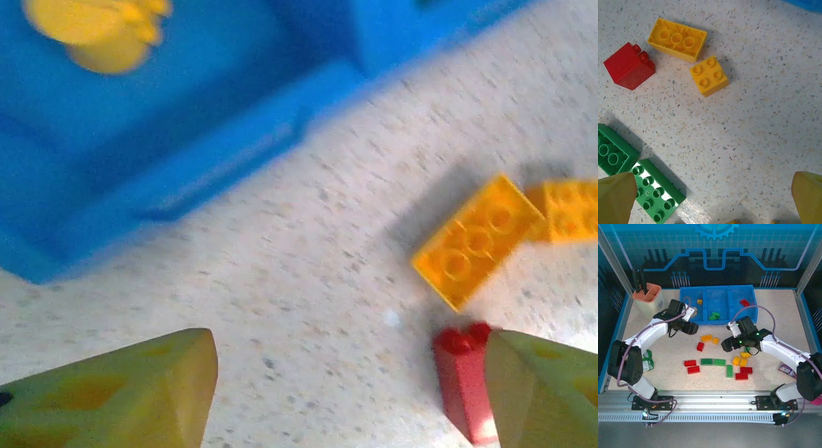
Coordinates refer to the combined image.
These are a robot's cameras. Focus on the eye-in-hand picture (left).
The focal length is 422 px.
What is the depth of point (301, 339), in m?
0.20
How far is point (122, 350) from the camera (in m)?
0.08
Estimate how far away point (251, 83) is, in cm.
21.3
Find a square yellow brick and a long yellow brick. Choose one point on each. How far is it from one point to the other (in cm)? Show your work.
Square yellow brick: at (572, 210), depth ≈ 20.7 cm
Long yellow brick: at (478, 239), depth ≈ 20.1 cm
Offset across the image ≈ 5.1 cm
Depth offset = 20.7 − 20.1 = 0.6 cm
Straight-line distance = √(offset across the image² + depth offset²) = √(5.1² + 0.6²) = 5.1 cm
